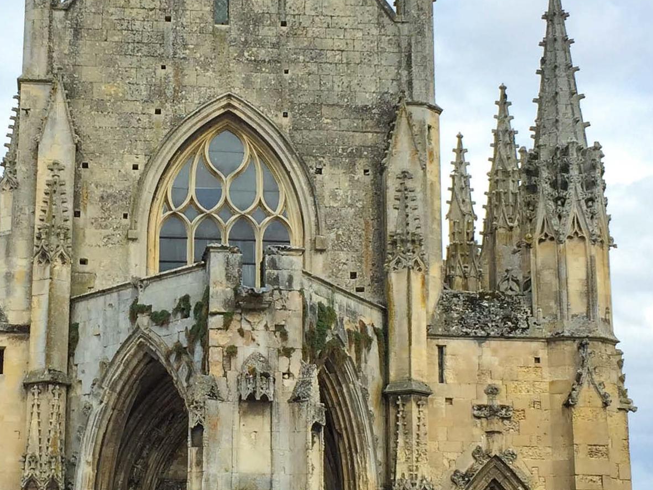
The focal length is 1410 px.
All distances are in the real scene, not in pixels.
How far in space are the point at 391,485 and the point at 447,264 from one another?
5.04m

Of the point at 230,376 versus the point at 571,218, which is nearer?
the point at 230,376

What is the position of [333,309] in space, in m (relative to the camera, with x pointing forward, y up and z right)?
(21.81, -1.00, 0.10)

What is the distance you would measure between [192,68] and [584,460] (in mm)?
9489

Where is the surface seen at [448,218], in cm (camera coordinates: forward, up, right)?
(2669, 50, 225)

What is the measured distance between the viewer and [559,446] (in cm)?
2345

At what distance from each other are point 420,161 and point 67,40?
6.56 meters

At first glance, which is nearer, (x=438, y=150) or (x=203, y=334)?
(x=203, y=334)

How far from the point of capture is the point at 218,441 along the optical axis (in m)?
18.7

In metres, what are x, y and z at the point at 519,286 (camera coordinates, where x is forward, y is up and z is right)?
(24.80, -0.73, 3.31)

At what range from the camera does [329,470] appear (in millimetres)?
22790

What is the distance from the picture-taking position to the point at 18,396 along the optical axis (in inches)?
886

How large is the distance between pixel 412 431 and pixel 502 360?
2.19 meters

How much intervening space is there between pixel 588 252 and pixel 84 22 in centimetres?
961

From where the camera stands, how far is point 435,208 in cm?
2498

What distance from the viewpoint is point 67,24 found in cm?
2486

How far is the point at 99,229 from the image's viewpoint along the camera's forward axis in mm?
24222

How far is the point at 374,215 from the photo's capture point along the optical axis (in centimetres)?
2502

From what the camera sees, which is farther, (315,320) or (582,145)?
(582,145)

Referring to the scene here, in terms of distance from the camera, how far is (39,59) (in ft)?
80.1

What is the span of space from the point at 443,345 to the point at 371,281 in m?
1.84
